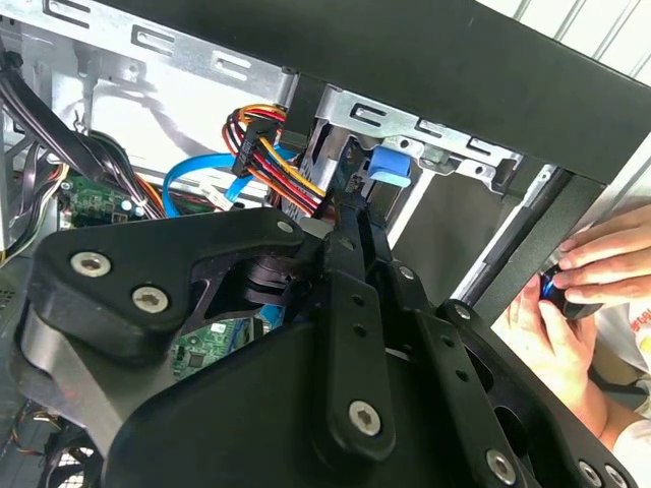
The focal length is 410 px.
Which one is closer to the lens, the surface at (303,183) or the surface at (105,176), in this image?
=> The surface at (303,183)
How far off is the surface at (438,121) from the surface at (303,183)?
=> Roughly 0.056 m
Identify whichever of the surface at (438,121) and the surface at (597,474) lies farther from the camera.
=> The surface at (438,121)
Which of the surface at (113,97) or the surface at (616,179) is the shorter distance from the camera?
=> The surface at (113,97)
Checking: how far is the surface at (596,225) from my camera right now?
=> Roughly 0.408 m
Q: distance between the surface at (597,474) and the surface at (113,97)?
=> Roughly 0.318 m
